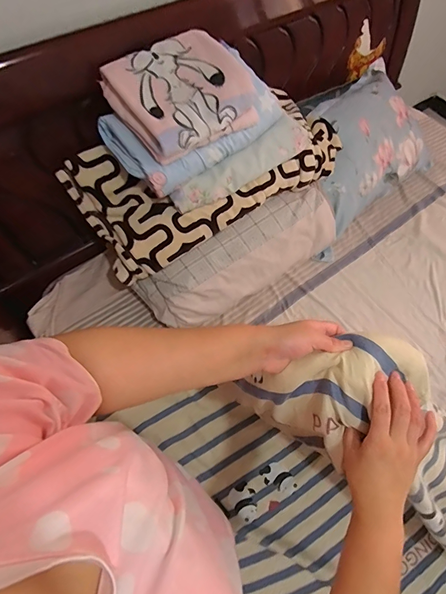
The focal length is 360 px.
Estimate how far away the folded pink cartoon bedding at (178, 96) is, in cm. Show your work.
Edges: (123, 120), (244, 66)
Real size ≈ 32.3 cm
Apparent size = √((244 - 123)² + (120 - 66)²) = 133 px
Depth = focal length · real size / apparent size = 360 · 32.3 / 133 = 87.4 cm
